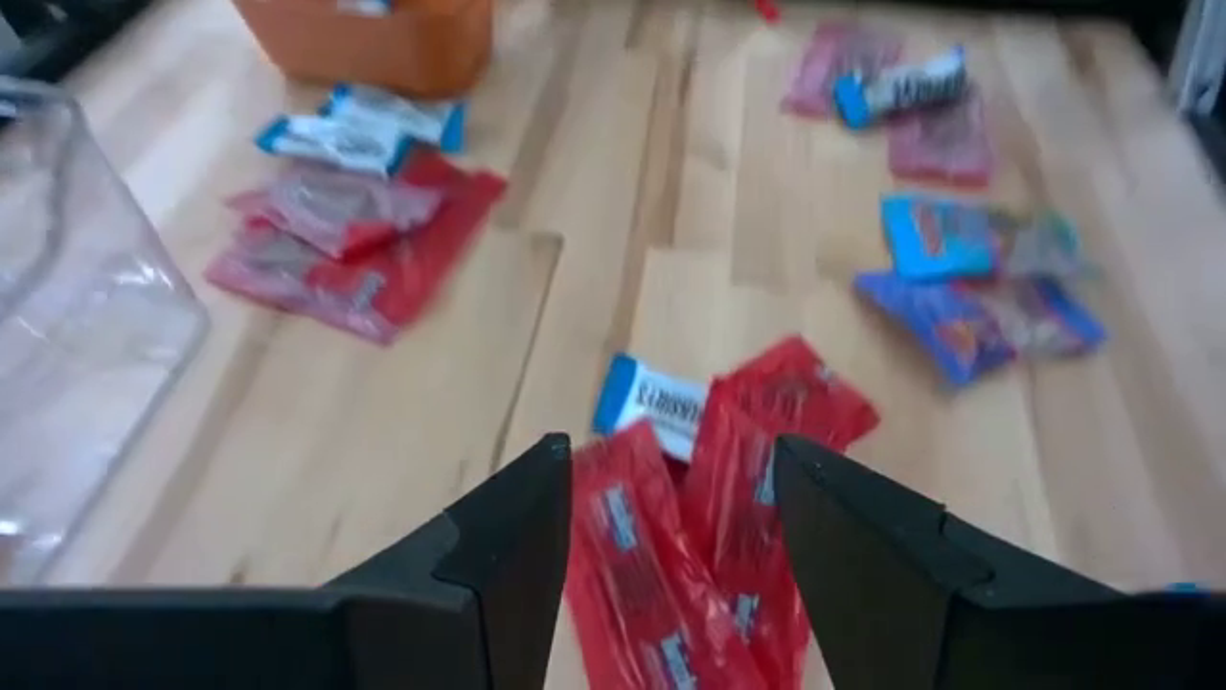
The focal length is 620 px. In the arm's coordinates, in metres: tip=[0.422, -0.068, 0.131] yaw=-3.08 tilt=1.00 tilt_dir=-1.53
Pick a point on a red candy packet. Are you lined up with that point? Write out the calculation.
Red candy packet: pixel (654, 620)
Spot straight below the gripper: (639, 632)
Gap right in the image: about 0.005 m
Gap up in the image: about 0.004 m
Image right, in the arm's axes = (cos(yaw), sin(yaw)) = (cos(-3.08), sin(-3.08)) = (-0.998, -0.062)
Image up, in the arm's axes = (-sin(yaw), cos(yaw)) = (0.062, -0.998)
Move = gap right * image right + gap up * image up = 0.005 * (-0.998, -0.062) + 0.004 * (0.062, -0.998) = (-0.005, -0.004) m
Target = tip + move = (0.422, -0.068) + (-0.005, -0.004) = (0.417, -0.072) m
Length of the move = sqrt((-0.005)^2 + (-0.004)^2) = 0.006 m
Lined up (within 0.02 m)? 0.006 < 0.02, so yes
